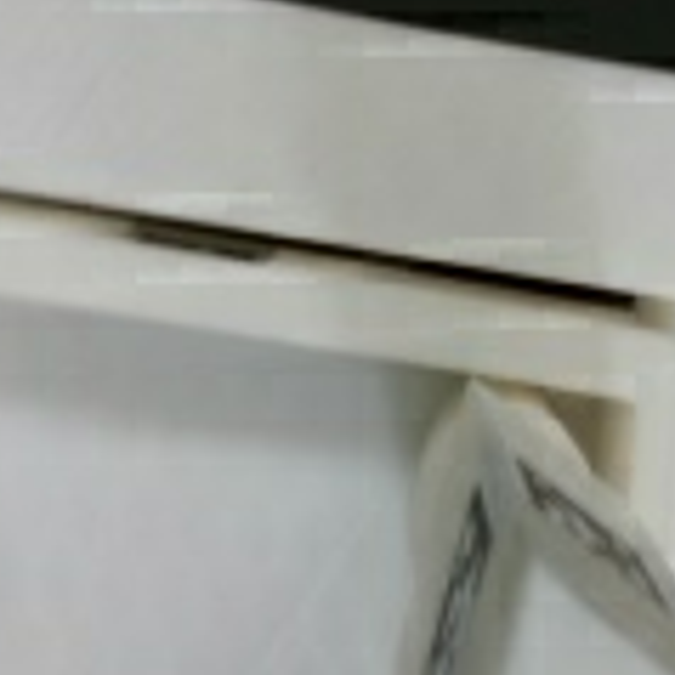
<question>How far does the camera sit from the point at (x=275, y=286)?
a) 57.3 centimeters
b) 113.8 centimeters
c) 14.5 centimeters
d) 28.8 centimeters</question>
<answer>c</answer>
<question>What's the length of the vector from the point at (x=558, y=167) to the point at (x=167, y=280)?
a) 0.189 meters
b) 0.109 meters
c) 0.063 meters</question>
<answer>c</answer>
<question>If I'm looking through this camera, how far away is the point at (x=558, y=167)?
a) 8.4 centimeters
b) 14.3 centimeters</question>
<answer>b</answer>
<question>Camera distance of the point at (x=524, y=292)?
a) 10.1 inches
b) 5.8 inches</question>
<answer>b</answer>
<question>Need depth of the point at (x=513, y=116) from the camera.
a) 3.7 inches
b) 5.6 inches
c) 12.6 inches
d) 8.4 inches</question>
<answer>b</answer>
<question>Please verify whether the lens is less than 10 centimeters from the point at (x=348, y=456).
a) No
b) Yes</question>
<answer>a</answer>
